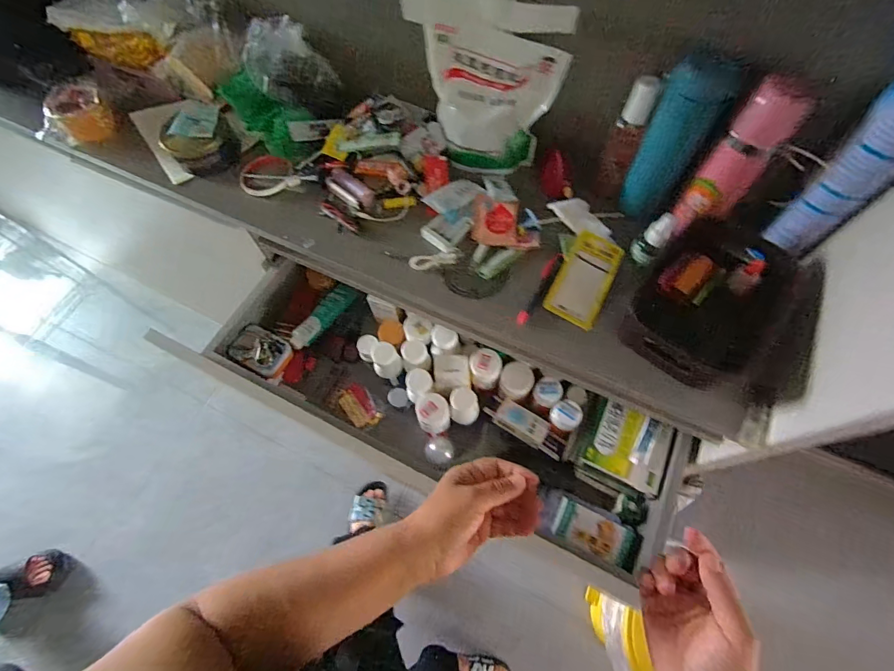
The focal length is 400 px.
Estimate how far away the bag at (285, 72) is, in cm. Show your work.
Endpoints: (254, 18), (327, 116)
True span ≈ 19.5 cm
Apparent span = √((327 − 254)² + (116 − 18)²) = 122 px
Distance = focal length × true span ÷ apparent span = 400 × 19.5 ÷ 122 = 63.9 cm
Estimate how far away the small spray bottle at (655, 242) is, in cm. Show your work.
Endpoints: (674, 216), (633, 261)
True span ≈ 7.9 cm
Apparent span = √((674 − 633)² + (261 − 216)²) = 61 px
Distance = focal length × true span ÷ apparent span = 400 × 7.9 ÷ 61 = 51.8 cm
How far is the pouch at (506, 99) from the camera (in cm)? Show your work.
Endpoints: (490, 26), (490, 174)
True span ≈ 20.6 cm
Apparent span = 174 − 26 = 148 px
Distance = focal length × true span ÷ apparent span = 400 × 20.6 ÷ 148 = 55.7 cm
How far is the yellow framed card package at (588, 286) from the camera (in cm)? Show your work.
Endpoints: (603, 237), (565, 320)
True span ≈ 12.3 cm
Apparent span = √((603 − 565)² + (320 − 237)²) = 91 px
Distance = focal length × true span ÷ apparent span = 400 × 12.3 ÷ 91 = 54.1 cm
